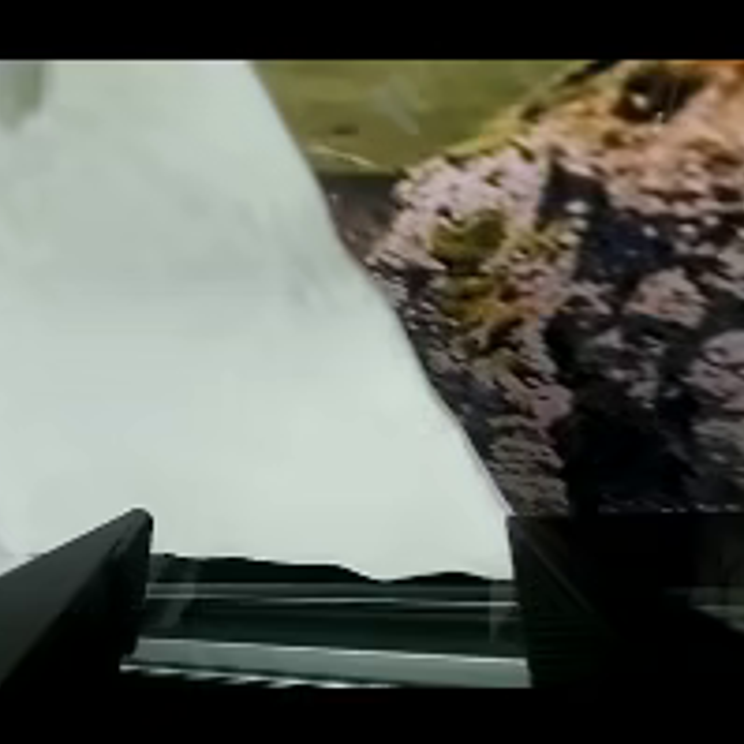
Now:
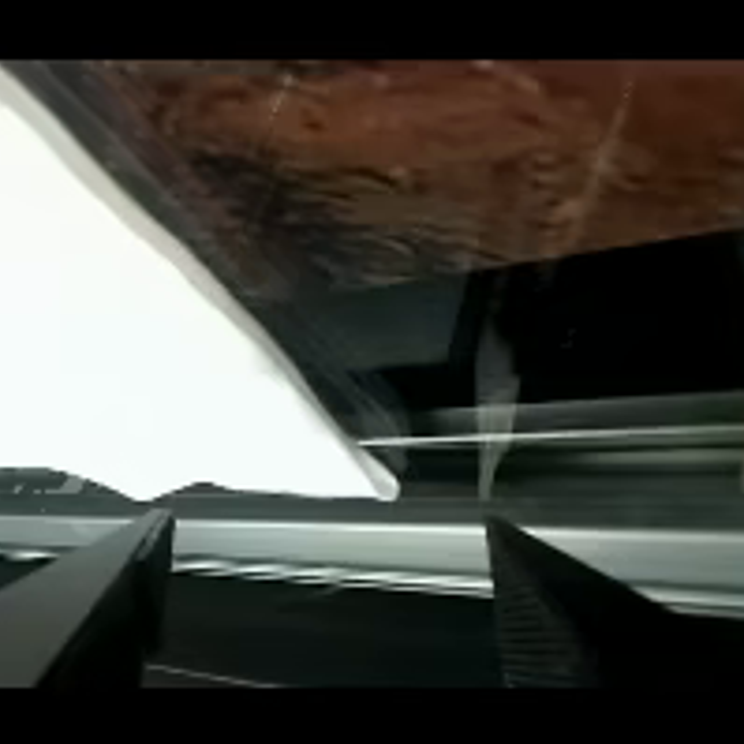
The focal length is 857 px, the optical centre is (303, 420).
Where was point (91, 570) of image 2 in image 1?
on the gripper
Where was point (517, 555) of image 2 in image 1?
on the gripper
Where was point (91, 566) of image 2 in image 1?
on the gripper
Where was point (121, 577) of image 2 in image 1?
on the gripper
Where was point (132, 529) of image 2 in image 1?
on the gripper
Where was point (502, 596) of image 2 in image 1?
on the gripper
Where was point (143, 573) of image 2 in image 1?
on the gripper
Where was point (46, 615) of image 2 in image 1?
on the gripper
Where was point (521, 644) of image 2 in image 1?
on the gripper
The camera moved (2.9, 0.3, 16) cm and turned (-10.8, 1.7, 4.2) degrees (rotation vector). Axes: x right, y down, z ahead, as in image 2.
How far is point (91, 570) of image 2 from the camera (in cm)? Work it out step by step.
Same point in image 1: it moves with the camera, so can't triangulate
Depth by eye ≈ 13.2 cm
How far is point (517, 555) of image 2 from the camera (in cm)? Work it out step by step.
Same point in image 1: it moves with the camera, so can't triangulate
Depth by eye ≈ 14.7 cm
